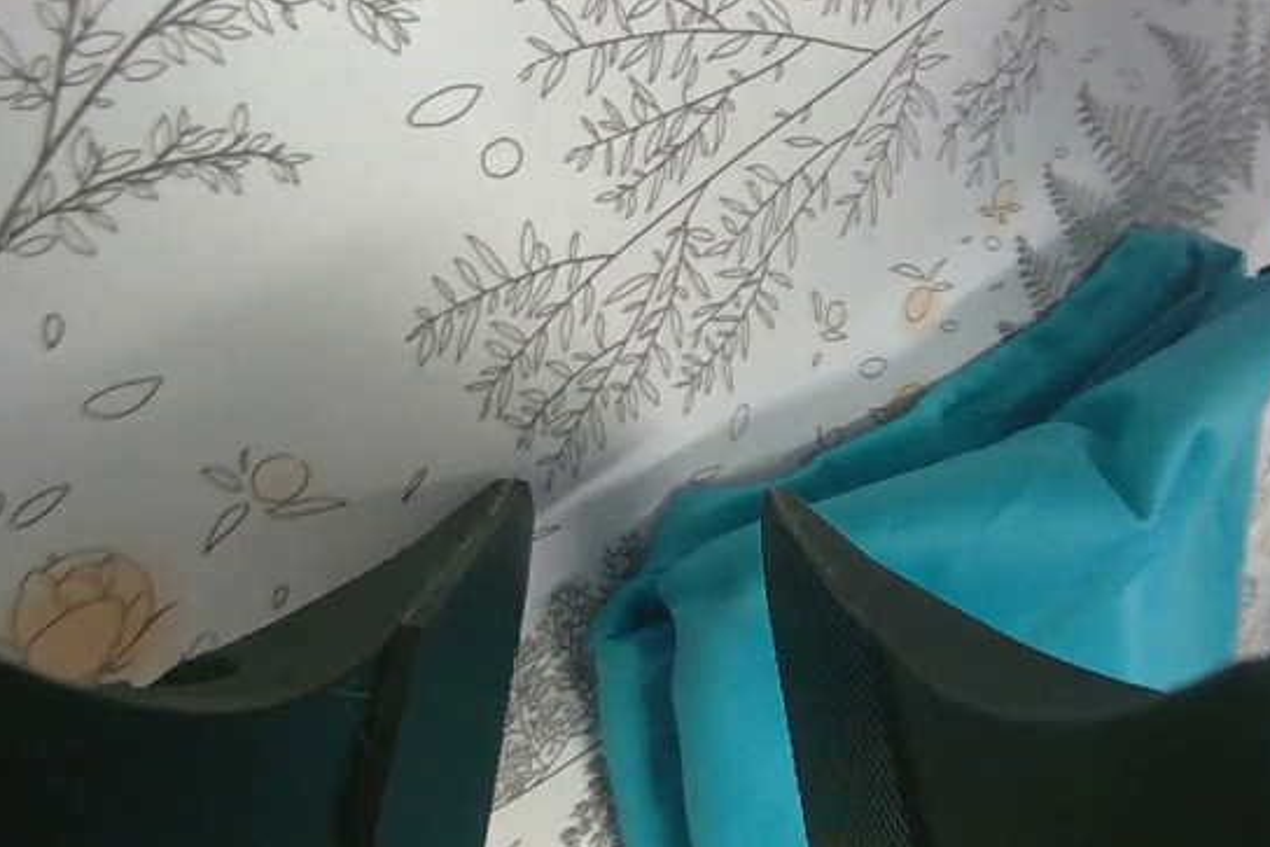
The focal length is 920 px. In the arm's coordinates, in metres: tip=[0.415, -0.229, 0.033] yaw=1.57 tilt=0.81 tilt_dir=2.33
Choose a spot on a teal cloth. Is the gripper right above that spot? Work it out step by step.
Teal cloth: pixel (1065, 488)
Going straight down, the gripper lands at: (586, 473)
Gap right in the picture ≈ 0.085 m
Gap up in the picture ≈ -0.012 m
Picture right, in the arm's axes = (cos(yaw), sin(yaw)) = (cos(1.57), sin(1.57)) = (0.001, 1.000)
Picture up, in the arm's axes = (-sin(yaw), cos(yaw)) = (-1.000, 0.001)
Move = gap right × picture right + gap up × picture up = 0.085 × (0.001, 1.000) + (-0.012) × (-1.000, 0.001) = (0.012, 0.085) m
New position = tip + move = (0.415, -0.229) + (0.012, 0.085) = (0.427, -0.144) m
Distance to move = √(0.012² + 0.085²) = 0.086 m
Lined up (within 0.02 m)? 0.086 ≥ 0.02, so no
